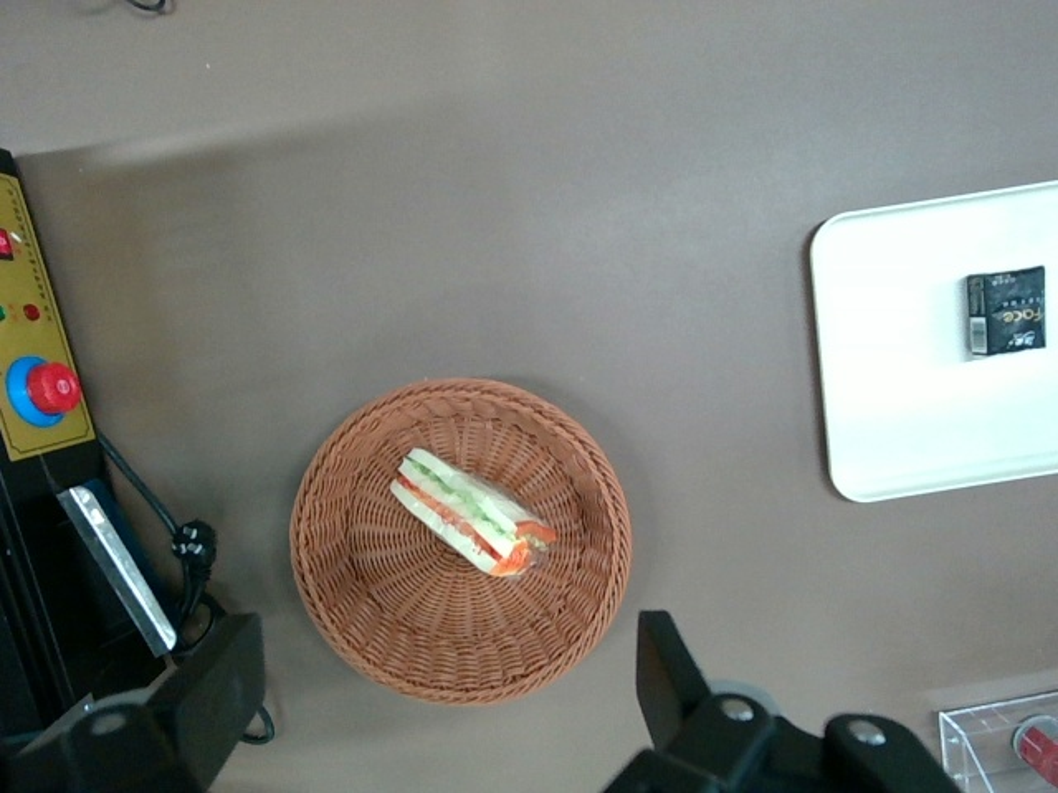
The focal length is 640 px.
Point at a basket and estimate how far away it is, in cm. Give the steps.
Pixel: (338, 580)
Edges: (343, 423), (579, 659)
Size in the image = √((579 - 343)² + (659 - 423)²) = 334 px
Actual size ≈ 29.1 cm
Depth = focal length · actual size / size in the image = 640 · 29.1 / 334 = 55.8 cm
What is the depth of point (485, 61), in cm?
55.5
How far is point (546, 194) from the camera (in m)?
0.569
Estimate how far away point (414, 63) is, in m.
0.555
